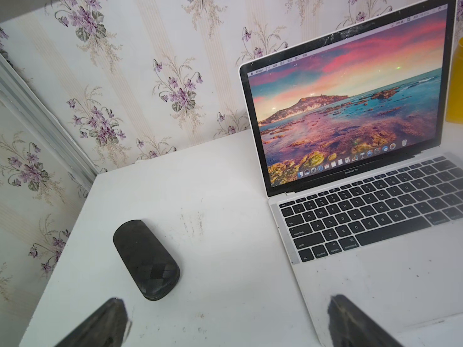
Operator: How far away from the fingertips is the long black case seen at (146, 259) (inches)? No need to be exact.
Robot: 10
